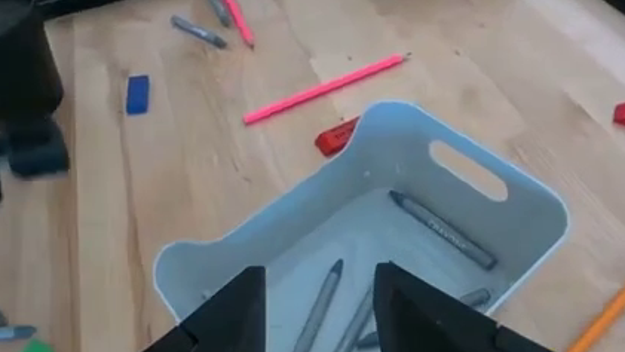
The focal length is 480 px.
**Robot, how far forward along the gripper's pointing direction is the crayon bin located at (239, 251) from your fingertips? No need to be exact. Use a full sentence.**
Projected onto the approach axis, the distance from the fingertips to the crayon bin located at (239, 251) comes to 18 cm.

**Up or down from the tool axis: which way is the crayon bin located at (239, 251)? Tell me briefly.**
It's down.

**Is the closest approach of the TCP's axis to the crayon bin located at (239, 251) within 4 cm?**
no

